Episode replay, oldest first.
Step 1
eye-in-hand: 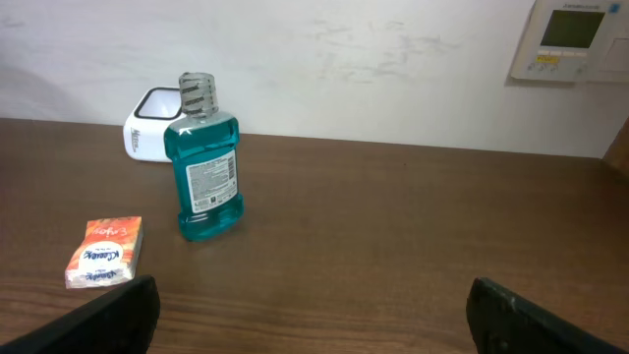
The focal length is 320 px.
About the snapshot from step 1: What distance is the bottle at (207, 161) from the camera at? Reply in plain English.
The camera's distance to the bottle at (207, 161) comes out to 12.6 inches.

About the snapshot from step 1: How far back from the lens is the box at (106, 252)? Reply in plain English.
The camera's distance to the box at (106, 252) comes out to 11.4 inches.

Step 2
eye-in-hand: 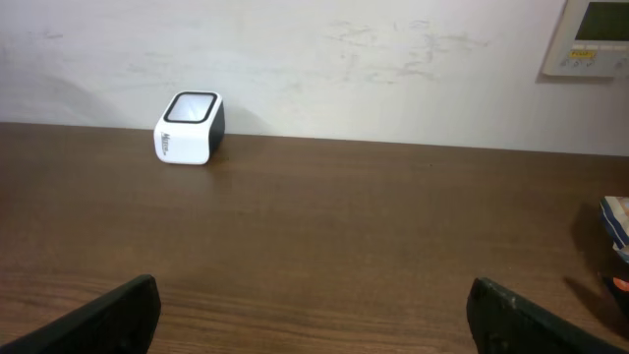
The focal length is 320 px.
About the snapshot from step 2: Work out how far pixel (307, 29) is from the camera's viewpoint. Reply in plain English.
In camera coordinates, pixel (307, 29) has a depth of 21.4 inches.

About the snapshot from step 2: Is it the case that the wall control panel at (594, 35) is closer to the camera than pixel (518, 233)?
nope

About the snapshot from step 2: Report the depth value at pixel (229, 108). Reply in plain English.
The camera's distance to pixel (229, 108) comes out to 24.5 inches.

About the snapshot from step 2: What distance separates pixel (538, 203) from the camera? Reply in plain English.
Pixel (538, 203) lies at roughly 17.7 inches from the camera.

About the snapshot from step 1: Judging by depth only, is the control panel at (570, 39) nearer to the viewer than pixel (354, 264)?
nope

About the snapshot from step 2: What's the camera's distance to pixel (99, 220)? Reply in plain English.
The distance between the lens and pixel (99, 220) is 15.5 inches.

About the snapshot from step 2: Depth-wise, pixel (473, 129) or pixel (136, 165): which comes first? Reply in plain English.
Of pixel (473, 129) and pixel (136, 165), the camera is closer to pixel (136, 165).

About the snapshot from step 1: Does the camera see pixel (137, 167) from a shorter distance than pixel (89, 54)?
yep

